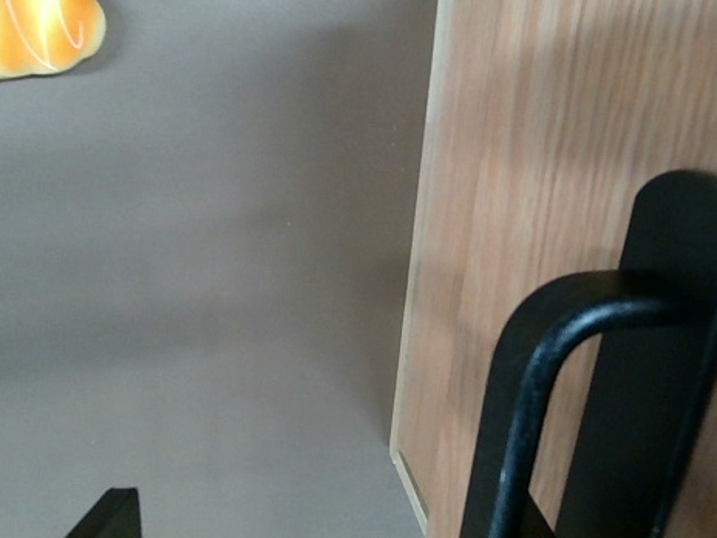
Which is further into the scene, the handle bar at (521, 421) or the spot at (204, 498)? the spot at (204, 498)
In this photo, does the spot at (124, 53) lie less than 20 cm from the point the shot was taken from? no
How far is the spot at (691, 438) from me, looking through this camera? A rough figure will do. about 12 cm
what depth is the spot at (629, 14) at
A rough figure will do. about 14 cm
